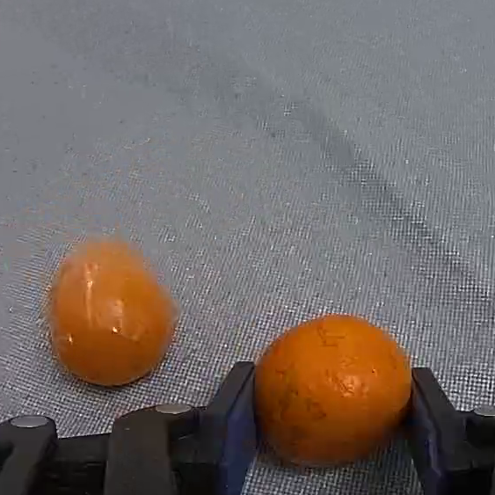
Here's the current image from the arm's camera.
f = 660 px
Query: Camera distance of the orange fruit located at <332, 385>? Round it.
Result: 12 centimetres
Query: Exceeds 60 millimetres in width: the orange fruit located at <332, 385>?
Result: no
